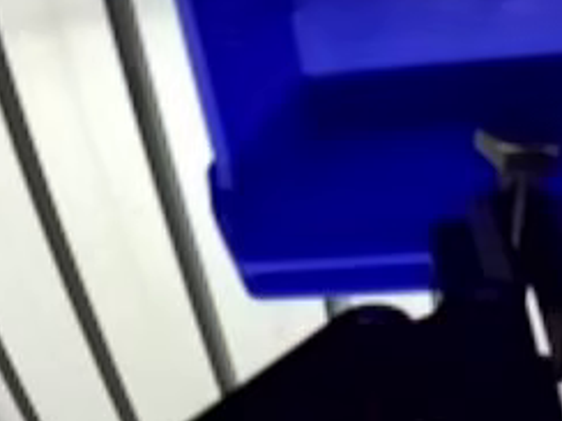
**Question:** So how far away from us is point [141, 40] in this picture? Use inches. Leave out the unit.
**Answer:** 10.7

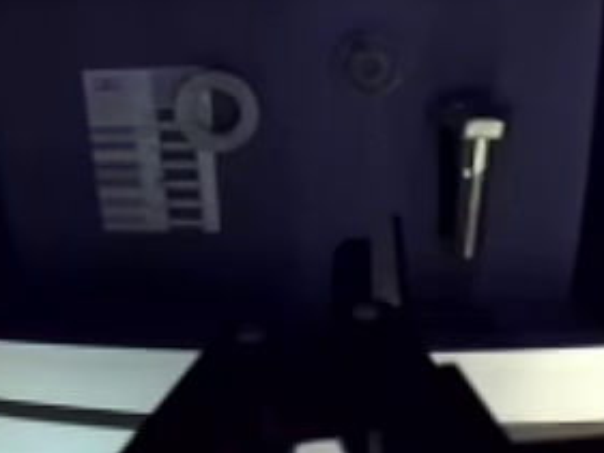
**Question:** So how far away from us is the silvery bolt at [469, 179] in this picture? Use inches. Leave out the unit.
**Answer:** 8.5

